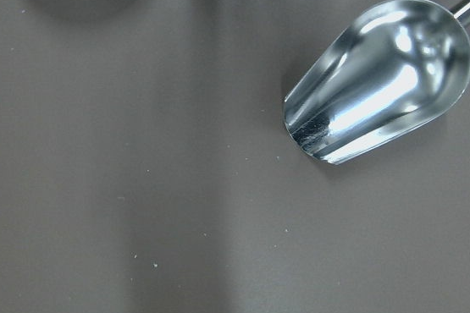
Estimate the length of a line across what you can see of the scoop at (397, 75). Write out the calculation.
Actual size ≈ 10.0 cm
Edge pixels: (365, 11), (422, 124)
Size in pixels = √((422 − 365)² + (124 − 11)²) = 127 px
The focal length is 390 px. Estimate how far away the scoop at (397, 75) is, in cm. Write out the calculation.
Depth = focal length × actual size / size in pixels = 390 × 10.0 / 127 = 30.7 cm
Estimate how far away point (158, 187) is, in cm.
34.7
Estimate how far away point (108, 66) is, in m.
0.36
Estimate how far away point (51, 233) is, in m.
0.35
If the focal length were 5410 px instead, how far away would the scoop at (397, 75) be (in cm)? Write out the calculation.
Depth = focal length × actual size / size in pixels = 5410 × 10.0 / 127 = 426.0 cm
